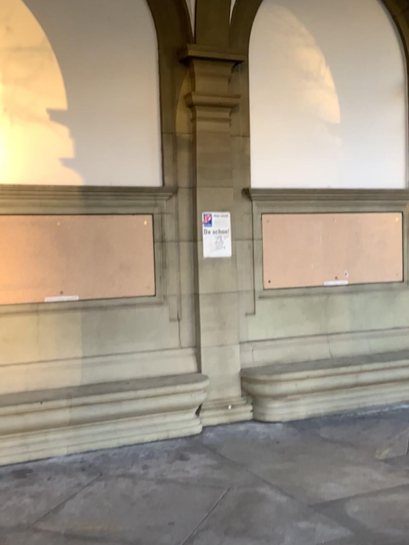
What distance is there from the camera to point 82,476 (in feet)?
16.1

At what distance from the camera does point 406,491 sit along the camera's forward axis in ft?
14.6

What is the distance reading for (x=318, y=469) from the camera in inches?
196

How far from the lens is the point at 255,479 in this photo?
4.79 m

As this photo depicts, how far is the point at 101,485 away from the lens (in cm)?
470

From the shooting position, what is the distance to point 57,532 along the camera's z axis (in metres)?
3.86
